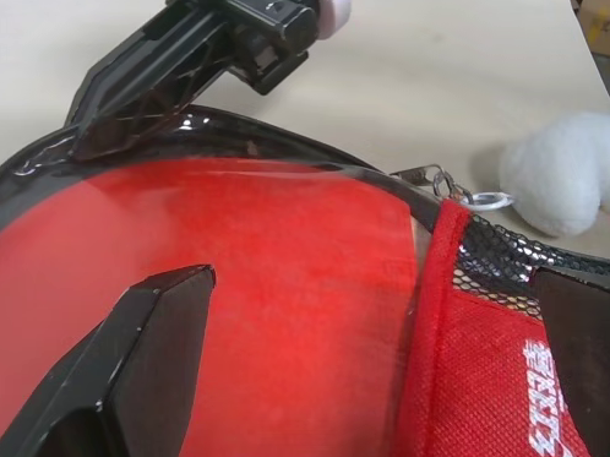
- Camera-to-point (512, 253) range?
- I'd estimate 18.4 cm.
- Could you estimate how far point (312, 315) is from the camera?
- About 16.2 cm from the camera.
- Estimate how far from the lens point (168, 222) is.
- About 18.5 cm.
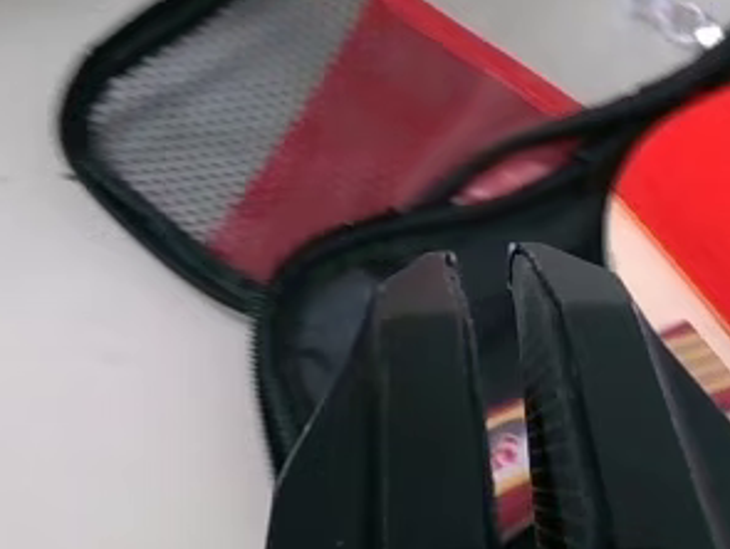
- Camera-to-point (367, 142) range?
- I'd estimate 28.5 cm.
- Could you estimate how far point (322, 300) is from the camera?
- About 24.7 cm from the camera.
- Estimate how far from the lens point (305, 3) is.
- About 31.9 cm.
